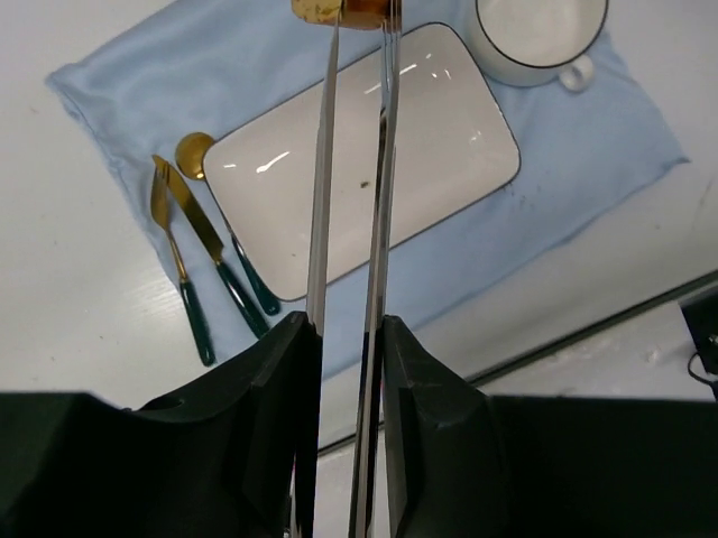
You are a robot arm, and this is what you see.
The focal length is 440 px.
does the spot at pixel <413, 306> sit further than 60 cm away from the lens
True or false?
False.
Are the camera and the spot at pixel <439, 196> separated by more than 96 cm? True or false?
False.
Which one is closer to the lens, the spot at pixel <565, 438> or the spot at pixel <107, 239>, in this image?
spot at pixel <565, 438>
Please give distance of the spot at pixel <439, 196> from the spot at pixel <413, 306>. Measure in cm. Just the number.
10.3
